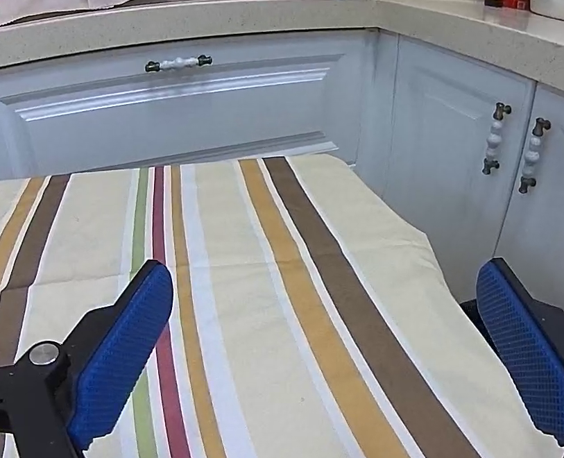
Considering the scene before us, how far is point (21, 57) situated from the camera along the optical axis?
0.571 metres

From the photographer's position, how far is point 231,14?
66.9cm

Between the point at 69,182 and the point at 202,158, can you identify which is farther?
the point at 202,158

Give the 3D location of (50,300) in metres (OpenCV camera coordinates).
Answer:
(-0.201, 0.070, 0.330)

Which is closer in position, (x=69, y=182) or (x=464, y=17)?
(x=69, y=182)

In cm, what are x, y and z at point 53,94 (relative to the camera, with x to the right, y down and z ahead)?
(-40.7, -21.4, 64.5)

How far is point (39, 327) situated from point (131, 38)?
0.515 meters

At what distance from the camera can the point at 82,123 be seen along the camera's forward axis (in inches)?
27.18

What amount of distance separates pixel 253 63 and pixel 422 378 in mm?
651

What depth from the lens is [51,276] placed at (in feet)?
1.166

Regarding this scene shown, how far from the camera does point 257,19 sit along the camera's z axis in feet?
2.271

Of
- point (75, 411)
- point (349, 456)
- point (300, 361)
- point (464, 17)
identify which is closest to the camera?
point (75, 411)

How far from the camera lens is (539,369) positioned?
0.259 feet

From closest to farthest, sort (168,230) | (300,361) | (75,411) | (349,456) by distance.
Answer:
(75,411)
(349,456)
(300,361)
(168,230)

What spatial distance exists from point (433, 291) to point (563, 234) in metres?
0.343

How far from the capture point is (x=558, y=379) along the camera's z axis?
70mm

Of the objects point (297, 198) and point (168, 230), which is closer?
point (168, 230)

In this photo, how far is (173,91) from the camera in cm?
72.7

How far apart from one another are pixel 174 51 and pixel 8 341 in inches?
22.10

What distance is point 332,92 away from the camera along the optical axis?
2.802ft

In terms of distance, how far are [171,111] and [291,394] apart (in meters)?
0.608

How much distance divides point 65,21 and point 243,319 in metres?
0.563

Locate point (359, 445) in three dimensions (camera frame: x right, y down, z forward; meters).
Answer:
(0.043, 0.134, 0.235)
